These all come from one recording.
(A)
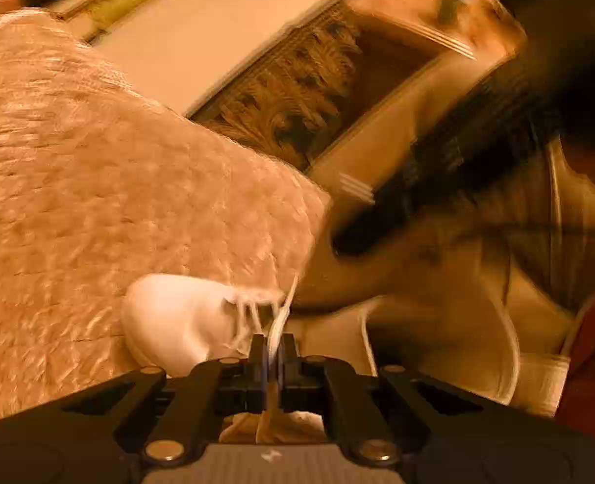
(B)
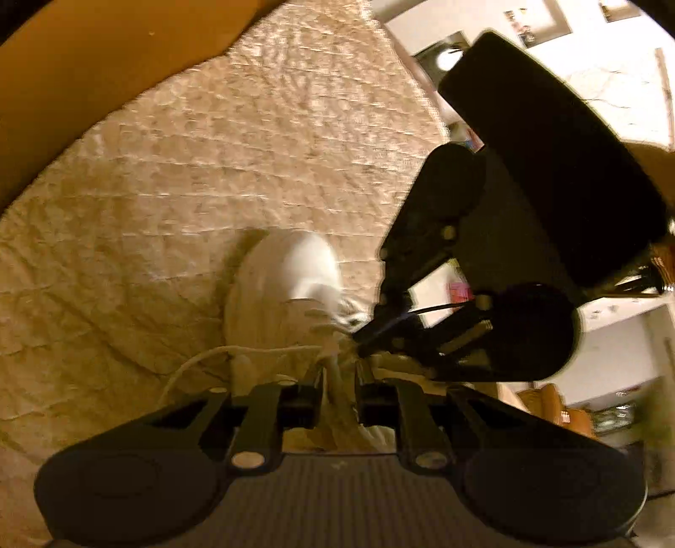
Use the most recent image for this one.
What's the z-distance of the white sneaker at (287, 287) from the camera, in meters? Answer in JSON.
{"answer_m": 0.260}
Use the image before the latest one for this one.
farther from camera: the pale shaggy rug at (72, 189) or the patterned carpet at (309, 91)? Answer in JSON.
{"answer": "patterned carpet"}
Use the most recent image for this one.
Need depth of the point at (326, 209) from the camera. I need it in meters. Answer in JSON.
{"answer_m": 0.451}
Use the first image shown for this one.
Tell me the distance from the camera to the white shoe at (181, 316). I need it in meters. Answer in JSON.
{"answer_m": 0.262}
